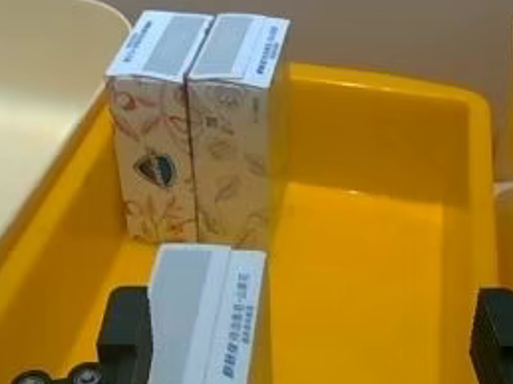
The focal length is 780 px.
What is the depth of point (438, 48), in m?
0.41
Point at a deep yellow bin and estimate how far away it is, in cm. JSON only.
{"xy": [384, 253], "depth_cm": 39.4}
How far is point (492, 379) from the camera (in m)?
0.16
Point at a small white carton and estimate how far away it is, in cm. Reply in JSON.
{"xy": [150, 66], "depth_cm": 33.6}
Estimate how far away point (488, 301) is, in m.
0.17
